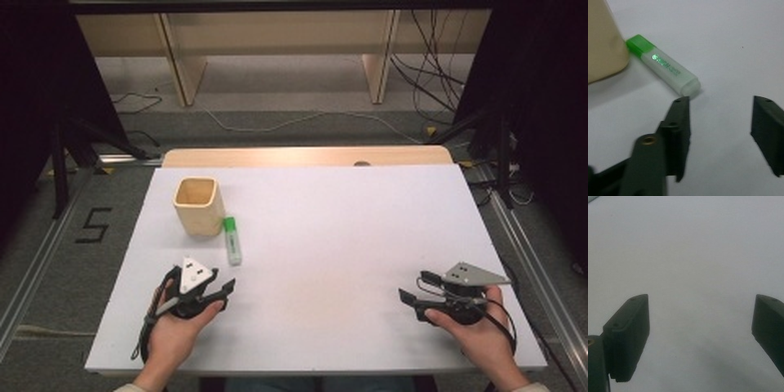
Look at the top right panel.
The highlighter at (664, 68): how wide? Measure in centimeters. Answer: 2.4 cm.
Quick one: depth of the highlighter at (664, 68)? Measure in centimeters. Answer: 19.1 cm.
